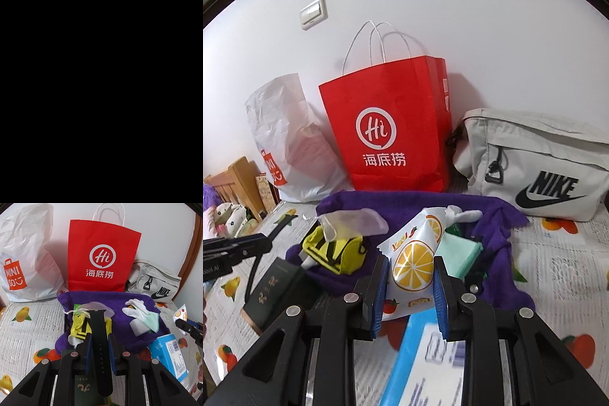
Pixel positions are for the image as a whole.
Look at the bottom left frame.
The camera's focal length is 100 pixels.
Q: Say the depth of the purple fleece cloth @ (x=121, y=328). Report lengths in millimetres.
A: 283 mm
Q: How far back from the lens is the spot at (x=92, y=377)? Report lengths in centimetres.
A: 12.5 cm
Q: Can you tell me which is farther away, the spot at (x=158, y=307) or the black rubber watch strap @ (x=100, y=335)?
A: The spot at (x=158, y=307)
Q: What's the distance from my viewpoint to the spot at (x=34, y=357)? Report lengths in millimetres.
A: 166 mm
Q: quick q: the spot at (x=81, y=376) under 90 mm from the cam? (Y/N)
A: N
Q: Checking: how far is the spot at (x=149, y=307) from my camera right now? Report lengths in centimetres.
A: 35.4 cm
